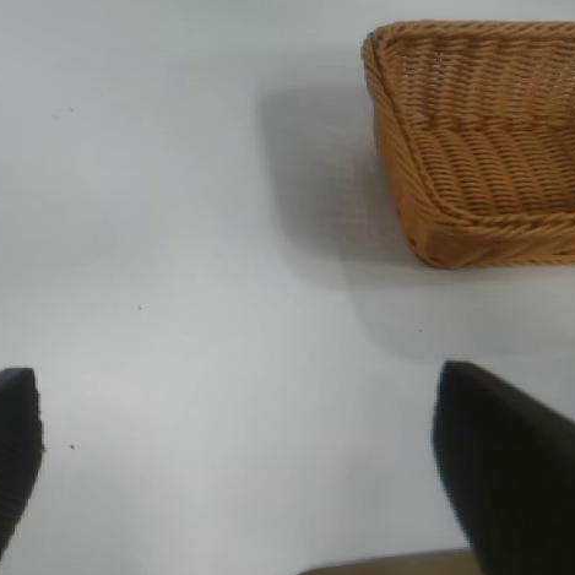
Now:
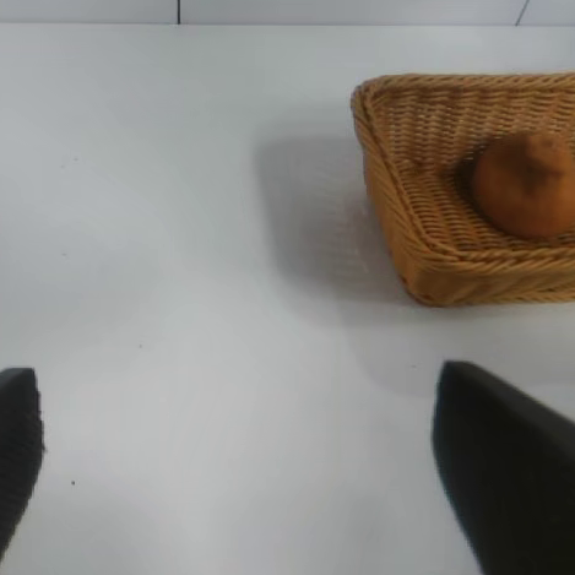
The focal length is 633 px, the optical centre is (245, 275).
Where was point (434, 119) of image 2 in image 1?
[450, 70]
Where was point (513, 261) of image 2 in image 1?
[528, 226]
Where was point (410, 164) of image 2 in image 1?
[422, 118]
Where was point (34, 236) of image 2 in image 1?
[28, 190]
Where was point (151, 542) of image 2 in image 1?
[150, 508]
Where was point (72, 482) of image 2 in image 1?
[71, 446]
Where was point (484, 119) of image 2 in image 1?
[502, 70]
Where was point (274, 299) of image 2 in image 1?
[277, 260]
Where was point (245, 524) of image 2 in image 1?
[246, 490]
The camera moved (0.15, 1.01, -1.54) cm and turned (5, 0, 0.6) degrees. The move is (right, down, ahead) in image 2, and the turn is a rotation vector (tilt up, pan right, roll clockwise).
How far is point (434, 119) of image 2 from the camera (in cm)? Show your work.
Same point in image 1: (450, 70)
Lens distortion: small
Without the rotation = (450, 70) rotated by (-5, 0, -0.6) degrees = (443, 127)
Shift in x = 443 - 434 = 9 px, too small to triangulate
Depth ≈ 50.3 cm
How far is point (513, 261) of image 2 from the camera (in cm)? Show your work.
Same point in image 1: (528, 226)
Lens distortion: small
Without the rotation = (528, 226) rotated by (-5, 0, -0.6) degrees = (527, 278)
Shift in y = 278 - 261 = 17 px
Pixels from centre = 278 - 275 = 3 px
Depth = (focal length * move down - pixels from centre * move ahead) / shift = (633 * 1.01 - 3 * (-1.54)) / 17 = (639.33 - (-4.62)) / 17 = 643.95 / 17 = 37.9 cm
